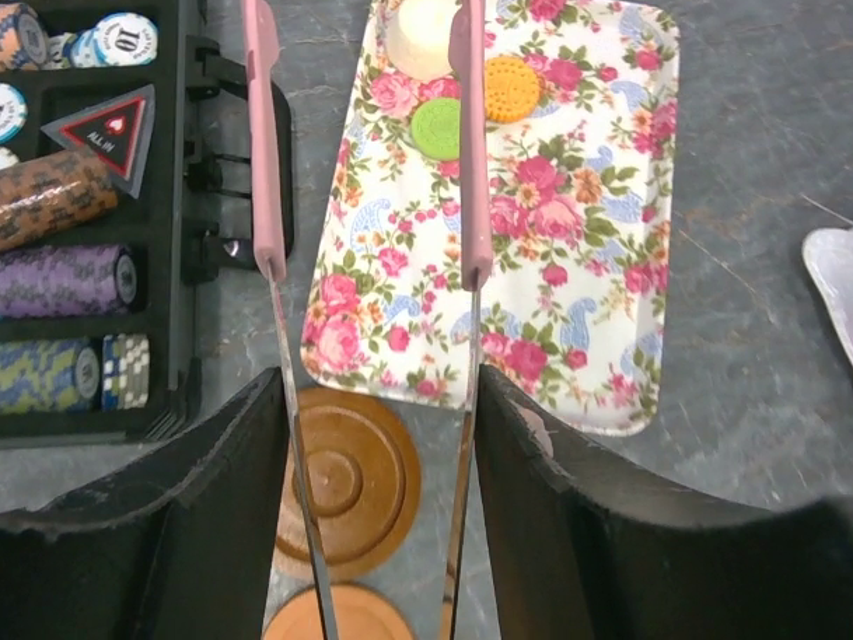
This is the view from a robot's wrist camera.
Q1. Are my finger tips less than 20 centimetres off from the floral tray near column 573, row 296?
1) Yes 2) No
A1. 2

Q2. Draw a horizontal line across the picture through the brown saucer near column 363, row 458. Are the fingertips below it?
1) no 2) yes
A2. 1

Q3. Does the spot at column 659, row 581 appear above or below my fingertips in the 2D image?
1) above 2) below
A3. 2

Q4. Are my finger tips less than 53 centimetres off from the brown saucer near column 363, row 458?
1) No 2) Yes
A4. 2

